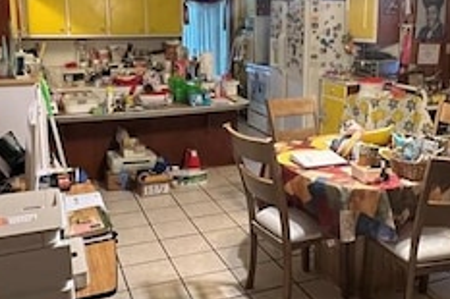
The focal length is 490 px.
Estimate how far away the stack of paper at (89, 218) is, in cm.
207.6
